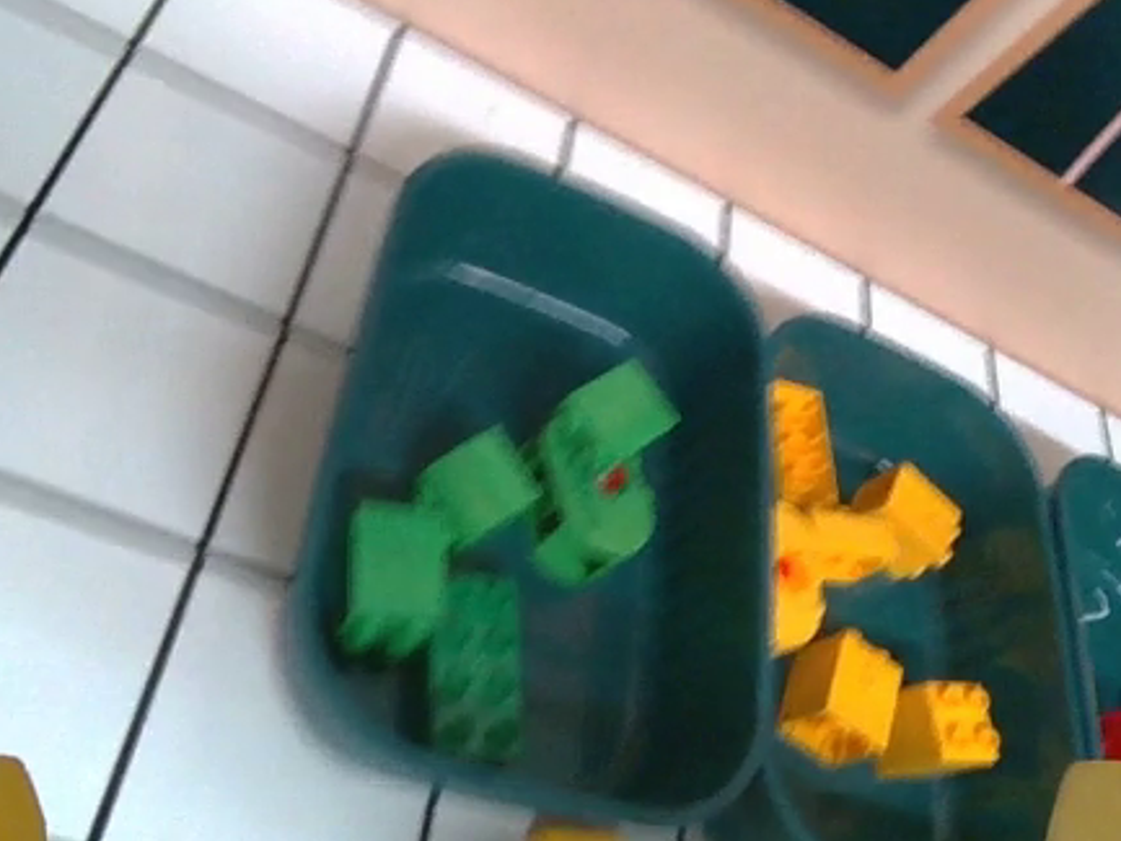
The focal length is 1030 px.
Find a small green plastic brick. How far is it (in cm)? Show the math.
Pixel: (399, 542)
Edges: (388, 655), (403, 506)
Size in pixels = sqrt((403 - 388)**2 + (655 - 506)**2) = 150 px
Actual size ~ 5.2 cm
Depth = focal length * actual size / size in pixels = 1030 * 5.2 / 150 = 35.7 cm
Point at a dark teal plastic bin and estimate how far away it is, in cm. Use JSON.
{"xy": [982, 619], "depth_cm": 47.1}
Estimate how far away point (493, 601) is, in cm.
36.1
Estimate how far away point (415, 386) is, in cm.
41.1
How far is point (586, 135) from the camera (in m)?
0.539
